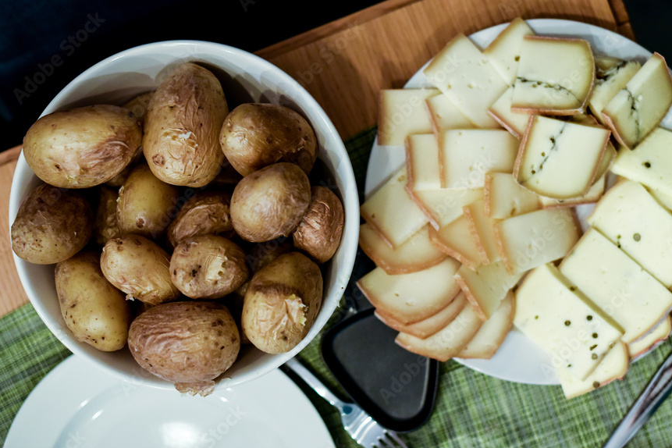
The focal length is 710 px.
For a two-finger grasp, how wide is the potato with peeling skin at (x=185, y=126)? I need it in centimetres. Close to 5.0 centimetres.
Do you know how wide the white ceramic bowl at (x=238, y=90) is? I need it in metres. roughly 0.242 metres
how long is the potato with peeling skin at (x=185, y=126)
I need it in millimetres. It's 79 millimetres long.
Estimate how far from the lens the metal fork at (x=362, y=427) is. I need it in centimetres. Roughly 59.4 centimetres.
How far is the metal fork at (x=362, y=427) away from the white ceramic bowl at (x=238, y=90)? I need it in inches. Somewhere around 11.5 inches.
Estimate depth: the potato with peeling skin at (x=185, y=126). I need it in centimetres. Looks like 46.0 centimetres.
